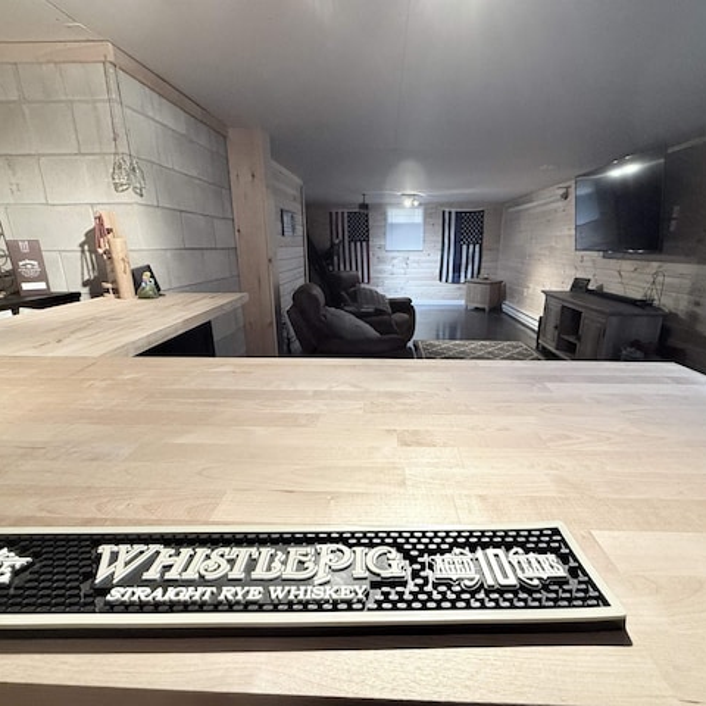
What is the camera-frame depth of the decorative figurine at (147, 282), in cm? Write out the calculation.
Edges: (147, 270), (147, 299)
Real span across the line of sight ~ 15.7 cm
Span in the image = 299 - 270 = 29 px
Focal length ~ 380 px
Distance = focal length * real span / span in the image = 380 * 15.7 / 29 = 205.7 cm
